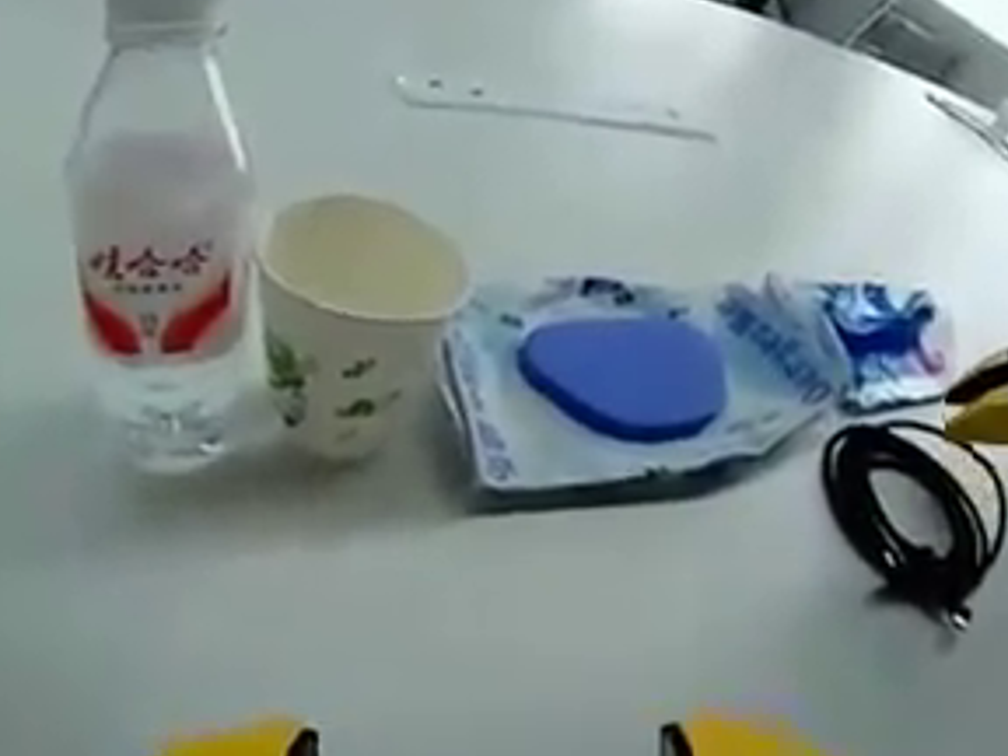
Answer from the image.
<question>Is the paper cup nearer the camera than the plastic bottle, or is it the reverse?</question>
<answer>The plastic bottle.</answer>
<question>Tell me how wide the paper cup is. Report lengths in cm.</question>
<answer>6 centimeters.</answer>
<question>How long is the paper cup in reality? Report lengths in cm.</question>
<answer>9 centimeters.</answer>
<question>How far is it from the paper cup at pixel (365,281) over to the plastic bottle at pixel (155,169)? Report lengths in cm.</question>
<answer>11 centimeters.</answer>
